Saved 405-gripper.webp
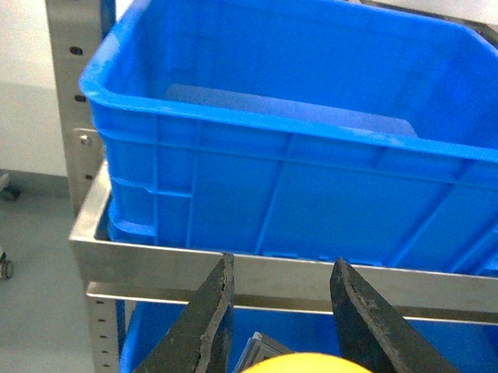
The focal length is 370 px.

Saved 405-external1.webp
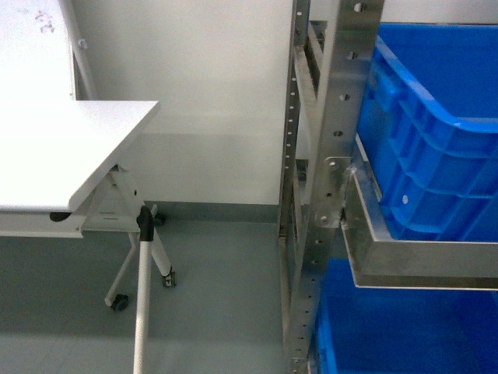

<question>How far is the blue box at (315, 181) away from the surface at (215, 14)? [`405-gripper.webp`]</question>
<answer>12.8 inches</answer>
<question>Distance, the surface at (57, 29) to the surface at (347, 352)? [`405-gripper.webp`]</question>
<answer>14.7 inches</answer>
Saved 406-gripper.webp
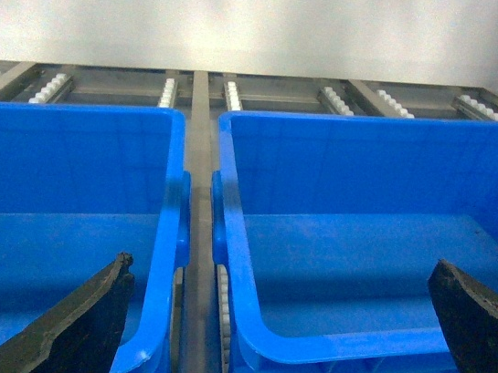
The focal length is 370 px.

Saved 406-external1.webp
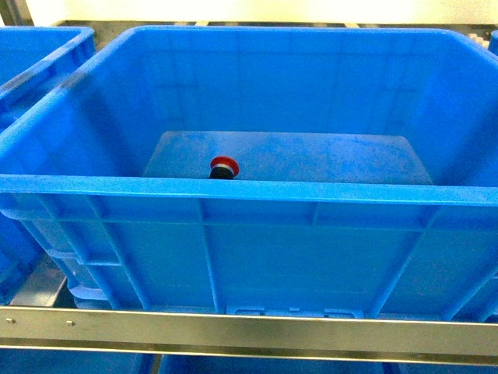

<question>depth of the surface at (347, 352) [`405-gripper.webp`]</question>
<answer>3.4 inches</answer>
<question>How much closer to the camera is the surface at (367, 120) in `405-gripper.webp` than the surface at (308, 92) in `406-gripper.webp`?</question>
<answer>21.1 inches</answer>
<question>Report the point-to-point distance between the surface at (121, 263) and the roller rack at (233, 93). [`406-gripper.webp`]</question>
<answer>37.5 inches</answer>
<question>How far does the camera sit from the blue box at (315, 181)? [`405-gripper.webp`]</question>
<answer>11.0 inches</answer>
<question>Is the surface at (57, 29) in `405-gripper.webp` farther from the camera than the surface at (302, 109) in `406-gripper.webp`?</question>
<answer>no</answer>
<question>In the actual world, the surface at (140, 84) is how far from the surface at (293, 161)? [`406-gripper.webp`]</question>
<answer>28.2 inches</answer>
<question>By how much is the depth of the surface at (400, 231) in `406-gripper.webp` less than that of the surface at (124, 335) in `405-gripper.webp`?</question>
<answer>5.1 inches</answer>
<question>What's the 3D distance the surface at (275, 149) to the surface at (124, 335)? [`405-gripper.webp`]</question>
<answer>22.6 inches</answer>
